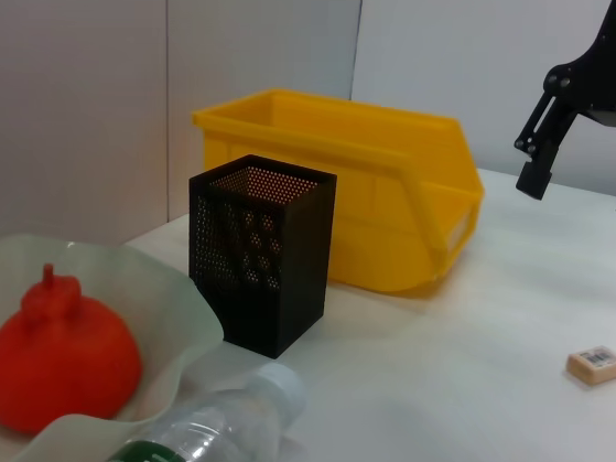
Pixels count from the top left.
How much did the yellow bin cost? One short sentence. I can't tell its price from the photo.
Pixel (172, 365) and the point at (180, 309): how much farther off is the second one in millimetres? 69 millimeters
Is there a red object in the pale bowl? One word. Yes
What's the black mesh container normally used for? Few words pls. holding pens and pencils
